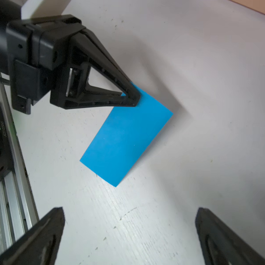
(1) remaining fingertip advance to the paper near [125, 139]?
A. 9.6 cm
B. 19.5 cm
C. 6.7 cm
D. 13.7 cm
Solution: A. 9.6 cm
